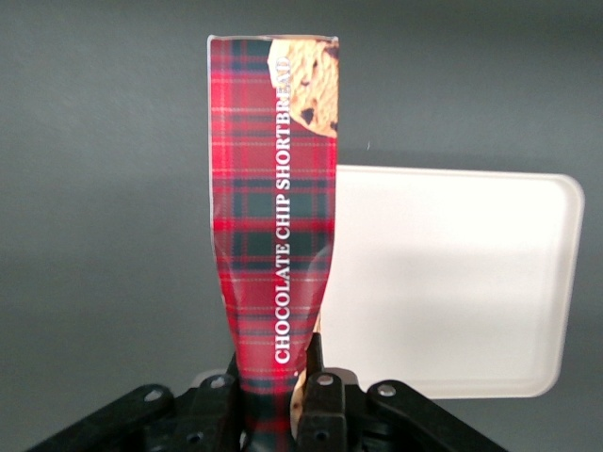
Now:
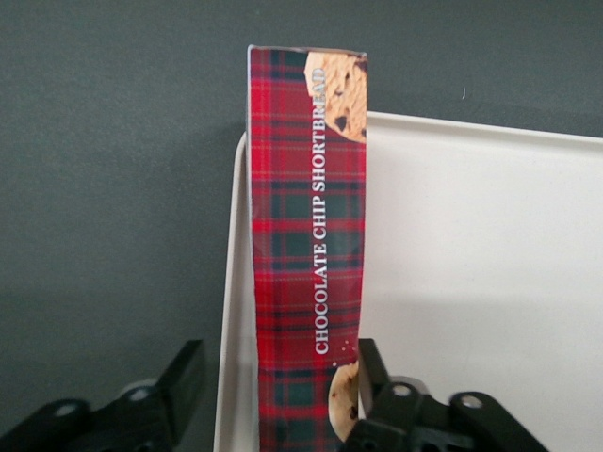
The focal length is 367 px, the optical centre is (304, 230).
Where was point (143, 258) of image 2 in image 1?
[198, 247]
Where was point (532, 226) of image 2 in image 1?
[405, 222]
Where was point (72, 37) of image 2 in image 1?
[153, 136]
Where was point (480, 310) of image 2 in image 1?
[375, 267]
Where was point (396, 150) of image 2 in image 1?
hidden
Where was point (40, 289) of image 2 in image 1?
[150, 264]
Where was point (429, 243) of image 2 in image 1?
[346, 234]
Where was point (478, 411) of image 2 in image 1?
on the gripper
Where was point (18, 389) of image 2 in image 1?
[145, 311]
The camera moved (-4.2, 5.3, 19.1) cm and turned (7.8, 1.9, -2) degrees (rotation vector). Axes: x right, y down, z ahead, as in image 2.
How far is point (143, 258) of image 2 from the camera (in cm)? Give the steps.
Same point in image 1: (198, 247)
Lens distortion: small
Corrected for the turn = (198, 247) rotated by (-7.8, -1.9, 2) degrees = (182, 294)
Shift in x = 182 - 143 = 39 px
Pixels from centre = 182 - 304 = -122 px
Depth = (focal length · move right - pixels from centre · move ahead) / shift = (367 · (-4.2) - (-122) · 19.1) / 39 = (-1541.4 - (-2330.2)) / 39 = 788.8 / 39 = 20.2 cm
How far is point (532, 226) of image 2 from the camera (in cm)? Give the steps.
Same point in image 1: (405, 222)
Lens distortion: small
Corrected for the turn = (405, 222) rotated by (-7.8, -1.9, 2) degrees = (392, 275)
Shift in x = 392 - 532 = -140 px
Pixels from centre = 392 - 304 = 88 px
Depth = (focal length · move right - pixels from centre · move ahead) / shift = (367 · (-4.2) - 88 · 19.1) / (-140) = (-1541.4 - 1680.8) / (-140) = -3222.2 / (-140) = 23.0 cm
